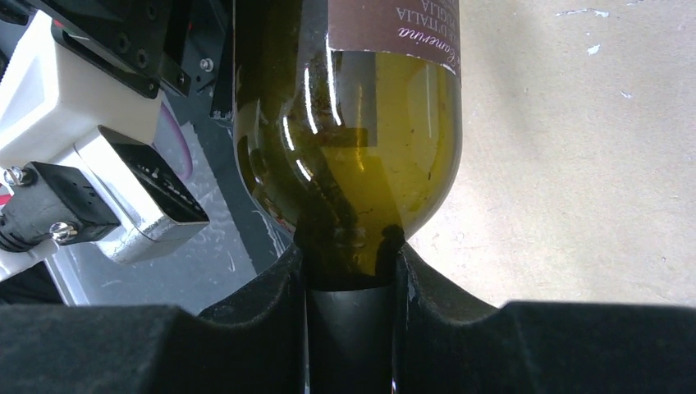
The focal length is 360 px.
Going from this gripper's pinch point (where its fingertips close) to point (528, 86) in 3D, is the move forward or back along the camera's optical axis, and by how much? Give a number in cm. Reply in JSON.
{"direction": "forward", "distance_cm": 10.8}

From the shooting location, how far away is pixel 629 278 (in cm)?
25.8

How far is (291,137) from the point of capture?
0.099 metres

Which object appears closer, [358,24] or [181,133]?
[358,24]

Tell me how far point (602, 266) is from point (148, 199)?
29.7 centimetres

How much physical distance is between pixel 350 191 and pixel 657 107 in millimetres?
243

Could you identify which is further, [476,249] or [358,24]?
[476,249]

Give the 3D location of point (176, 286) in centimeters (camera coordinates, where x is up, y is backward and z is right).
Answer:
(-11.3, -48.0, -24.1)

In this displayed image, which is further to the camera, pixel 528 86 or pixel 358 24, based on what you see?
pixel 528 86

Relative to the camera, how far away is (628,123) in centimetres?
23.8

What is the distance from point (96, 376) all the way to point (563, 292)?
0.318m

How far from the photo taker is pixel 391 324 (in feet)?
0.328

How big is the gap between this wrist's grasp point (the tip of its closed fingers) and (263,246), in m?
0.268

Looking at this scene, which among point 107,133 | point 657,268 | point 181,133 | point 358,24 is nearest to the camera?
point 358,24

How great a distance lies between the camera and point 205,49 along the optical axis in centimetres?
36.8

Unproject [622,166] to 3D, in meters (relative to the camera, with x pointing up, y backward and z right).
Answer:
(0.026, -0.245, 0.186)

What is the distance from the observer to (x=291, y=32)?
0.310 ft

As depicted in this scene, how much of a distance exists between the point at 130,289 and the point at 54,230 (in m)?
0.511

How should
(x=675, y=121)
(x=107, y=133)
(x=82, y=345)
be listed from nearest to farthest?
(x=82, y=345)
(x=107, y=133)
(x=675, y=121)

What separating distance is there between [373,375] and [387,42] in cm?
9.3

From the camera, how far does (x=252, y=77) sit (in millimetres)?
105

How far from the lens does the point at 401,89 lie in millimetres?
96

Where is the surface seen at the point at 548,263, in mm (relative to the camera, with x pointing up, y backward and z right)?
(-48, -280, 153)

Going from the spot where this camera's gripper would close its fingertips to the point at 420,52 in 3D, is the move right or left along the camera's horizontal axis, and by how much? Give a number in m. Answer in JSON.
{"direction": "right", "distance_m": 0.020}

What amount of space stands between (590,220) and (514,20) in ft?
0.511

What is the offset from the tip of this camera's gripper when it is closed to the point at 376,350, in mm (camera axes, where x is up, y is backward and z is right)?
(-28, 46, 8)

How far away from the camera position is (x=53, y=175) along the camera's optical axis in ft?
0.345
